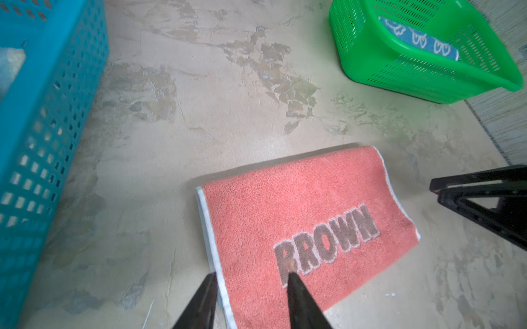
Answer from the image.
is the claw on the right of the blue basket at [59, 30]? yes
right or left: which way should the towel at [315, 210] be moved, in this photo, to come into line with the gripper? left
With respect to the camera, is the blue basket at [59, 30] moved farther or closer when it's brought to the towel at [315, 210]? farther
